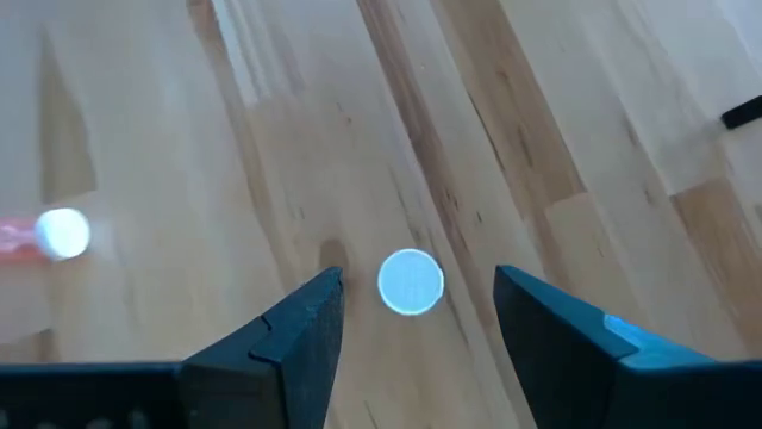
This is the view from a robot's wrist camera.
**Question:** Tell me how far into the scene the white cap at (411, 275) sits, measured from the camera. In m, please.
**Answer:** 0.154 metres

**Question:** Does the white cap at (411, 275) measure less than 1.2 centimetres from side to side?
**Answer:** no

